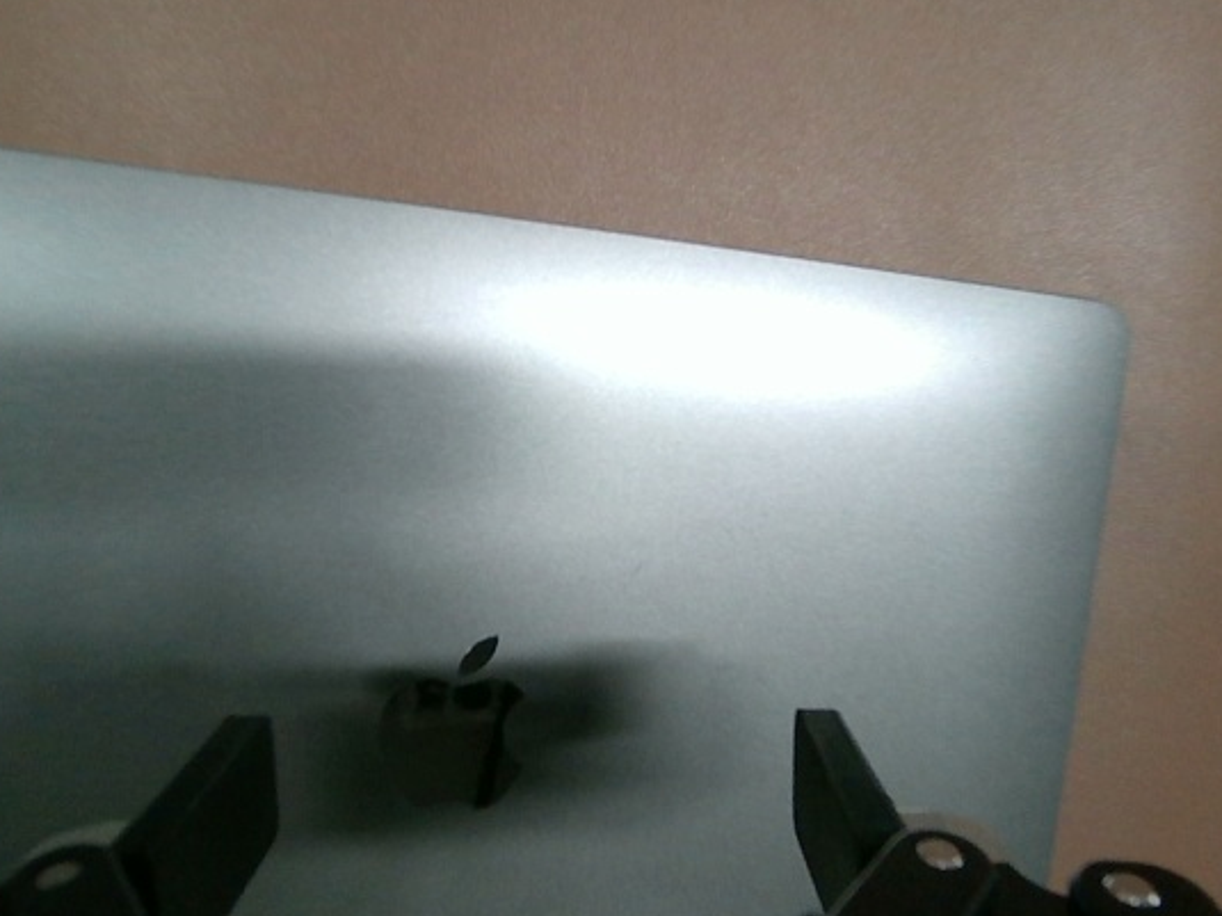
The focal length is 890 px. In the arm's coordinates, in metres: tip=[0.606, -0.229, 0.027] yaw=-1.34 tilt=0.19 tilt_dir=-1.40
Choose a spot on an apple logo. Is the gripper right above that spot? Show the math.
Apple logo: pixel (441, 729)
Going straight down, the gripper lands at: (524, 675)
Error right in the image ≈ -0.018 m
Error up in the image ≈ -0.010 m
Image right, in the arm's axes = (cos(yaw), sin(yaw)) = (cos(-1.34), sin(-1.34)) = (0.229, -0.973)
Image up, in the arm's axes = (-sin(yaw), cos(yaw)) = (0.973, 0.229)
Move = error right · image right + error up · image up = -0.018 · (0.229, -0.973) + (-0.010) · (0.973, 0.229) = (-0.014, 0.015) m
New position = tip + move = (0.606, -0.229) + (-0.014, 0.015) = (0.592, -0.214) m
Distance to move = √((-0.014)² + 0.015²) = 0.021 m
Lined up (within 0.02 m)? 0.021 ≥ 0.02, so no
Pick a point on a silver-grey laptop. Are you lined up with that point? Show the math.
Silver-grey laptop: pixel (213, 448)
Going straight down, the gripper lands at: (524, 675)
Error right in the image ≈ -0.061 m
Error up in the image ≈ 0.052 m
Image right, in the arm's axes = (cos(yaw), sin(yaw)) = (cos(-1.34), sin(-1.34)) = (0.229, -0.973)
Image up, in the arm's axes = (-sin(yaw), cos(yaw)) = (0.973, 0.229)
Move = error right · image right + error up · image up = -0.061 · (0.229, -0.973) + 0.052 · (0.973, 0.229) = (0.037, 0.071) m
New position = tip + move = (0.606, -0.229) + (0.037, 0.071) = (0.643, -0.158) m
Distance to move = √(0.037² + 0.071²) = 0.080 m
Lined up (within 0.02 m)? 0.080 ≥ 0.02, so no
